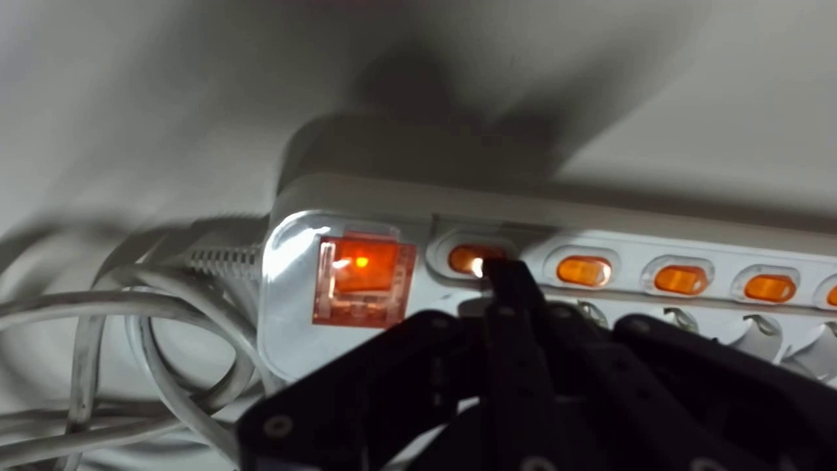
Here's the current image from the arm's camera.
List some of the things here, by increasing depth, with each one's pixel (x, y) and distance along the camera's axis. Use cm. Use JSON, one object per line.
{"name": "white power cable", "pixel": [138, 293], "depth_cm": 17.2}
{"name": "white power strip", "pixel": [797, 333], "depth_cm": 21.1}

